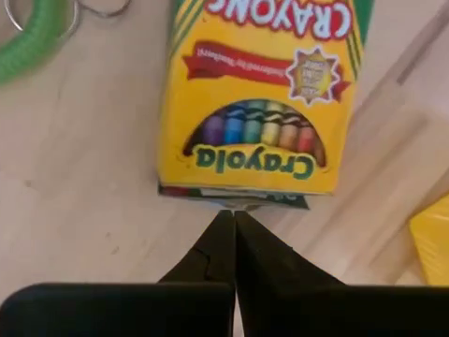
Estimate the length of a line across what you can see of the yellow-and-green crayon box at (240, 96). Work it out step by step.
Real size: about 7.1 cm
Endpoints: (164, 91), (352, 105)
Apparent size = sqrt((352 - 164)^2 + (105 - 91)^2) = 189 px
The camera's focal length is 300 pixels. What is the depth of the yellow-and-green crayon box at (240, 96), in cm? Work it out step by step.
Depth = focal length * real size / apparent size = 300 * 7.1 / 189 = 11.3 cm
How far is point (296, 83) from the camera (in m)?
0.110
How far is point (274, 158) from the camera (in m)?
0.115
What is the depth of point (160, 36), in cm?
12.1
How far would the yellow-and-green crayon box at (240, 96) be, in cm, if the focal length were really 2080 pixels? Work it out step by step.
Depth = focal length * real size / apparent size = 2080 * 7.1 / 189 = 78.1 cm
